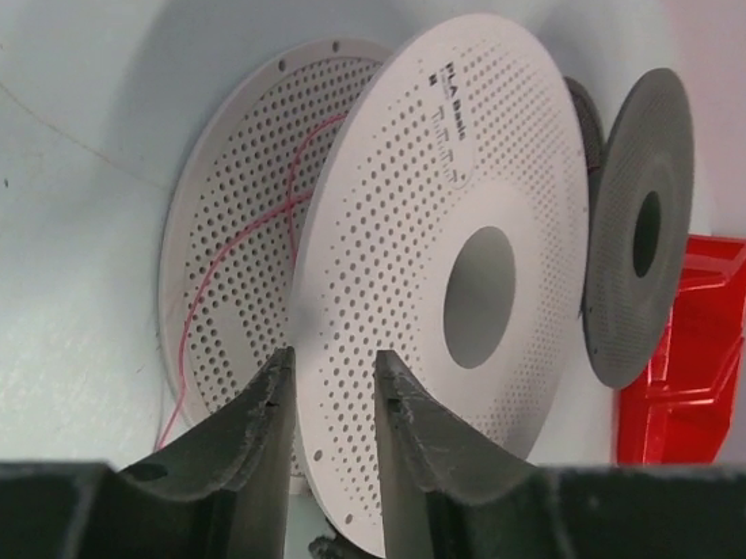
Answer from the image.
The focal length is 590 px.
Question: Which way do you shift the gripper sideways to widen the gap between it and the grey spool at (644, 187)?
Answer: left

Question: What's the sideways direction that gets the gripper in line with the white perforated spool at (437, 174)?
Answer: right

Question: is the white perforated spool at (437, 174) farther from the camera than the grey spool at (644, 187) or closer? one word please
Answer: closer

